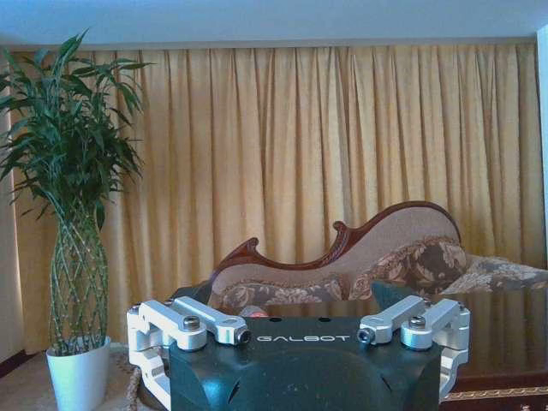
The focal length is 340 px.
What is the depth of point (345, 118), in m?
2.748
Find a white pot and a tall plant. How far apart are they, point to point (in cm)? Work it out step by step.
White pot: at (79, 376), depth ≈ 184.4 cm
Tall plant: at (73, 156), depth ≈ 184.7 cm
Offset in the image plane ≈ 121.6 cm
Depth offset = 184.7 - 184.4 = 0.3 cm
Distance = √(offset in the image plane² + depth offset²) = √(121.6² + 0.3²) = 121.6 cm
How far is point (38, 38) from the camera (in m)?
2.281
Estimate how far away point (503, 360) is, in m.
0.600
